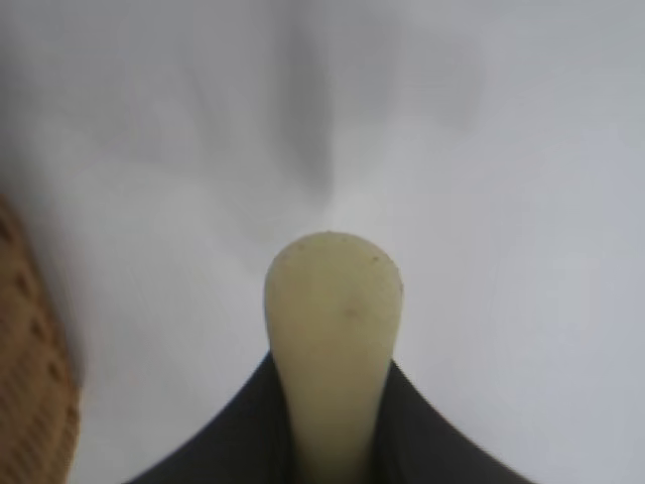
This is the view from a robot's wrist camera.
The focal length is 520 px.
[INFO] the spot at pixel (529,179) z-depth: 7.0 inches
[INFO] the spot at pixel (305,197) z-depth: 7.5 inches
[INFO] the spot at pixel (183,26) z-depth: 6.5 inches
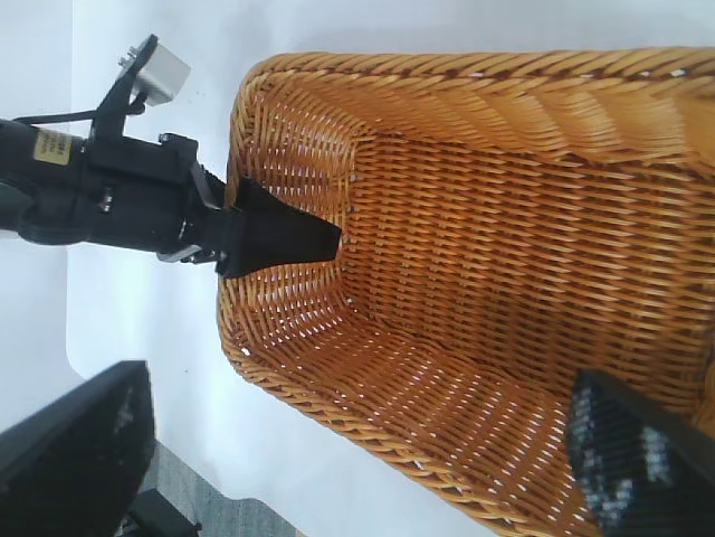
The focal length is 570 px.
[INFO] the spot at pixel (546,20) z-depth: 11.7 inches
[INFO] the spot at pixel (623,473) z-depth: 3.9 inches
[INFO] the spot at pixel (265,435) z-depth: 17.9 inches
